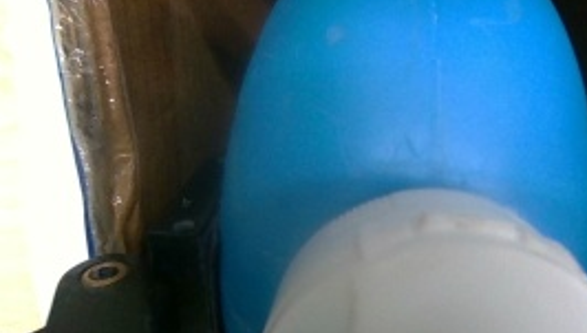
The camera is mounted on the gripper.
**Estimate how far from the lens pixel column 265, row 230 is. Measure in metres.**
0.068 m

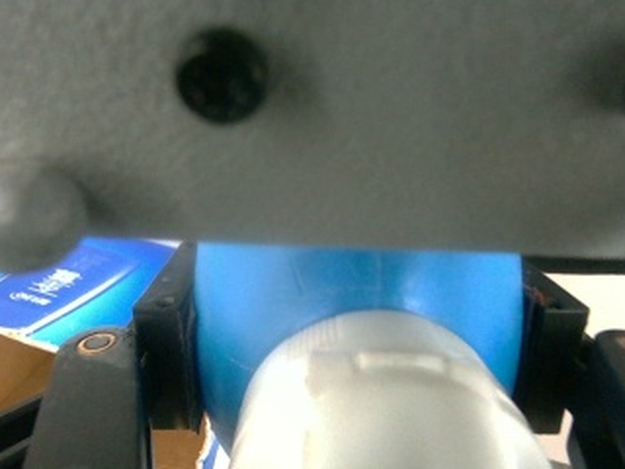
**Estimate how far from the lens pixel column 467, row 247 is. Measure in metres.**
0.048 m

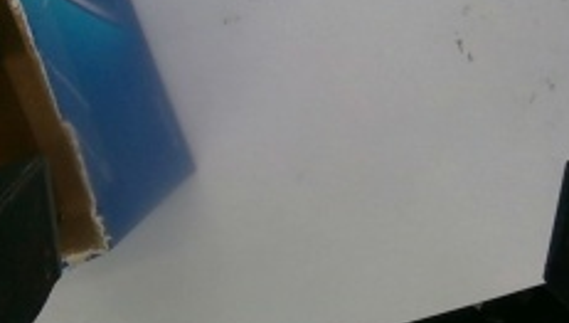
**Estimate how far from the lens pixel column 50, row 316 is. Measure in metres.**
0.361 m

